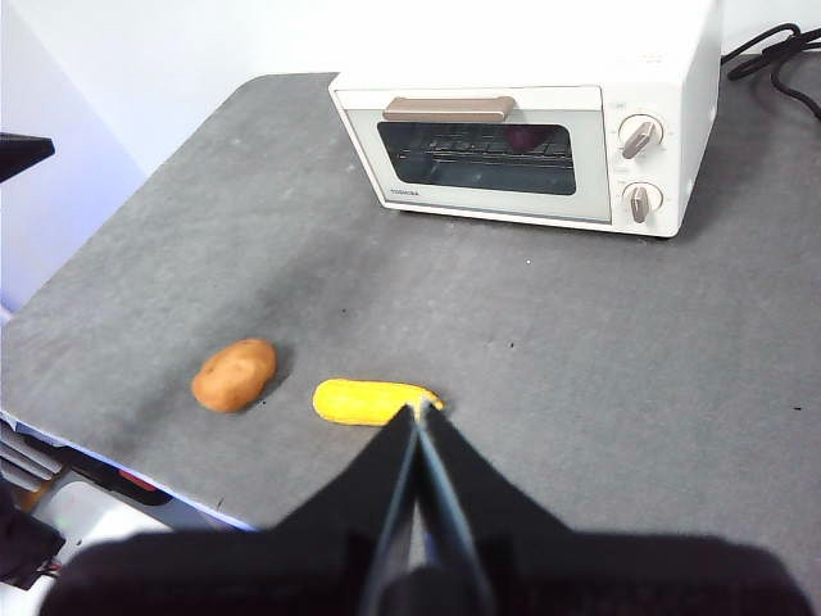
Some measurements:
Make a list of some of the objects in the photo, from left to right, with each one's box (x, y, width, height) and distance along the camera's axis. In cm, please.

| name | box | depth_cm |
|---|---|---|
| brown potato | [191, 339, 85, 74] | 60.8 |
| yellow corn cob | [313, 379, 131, 47] | 55.8 |
| white toaster oven | [330, 0, 391, 237] | 50.8 |
| dark red onion | [504, 124, 46, 29] | 57.3 |

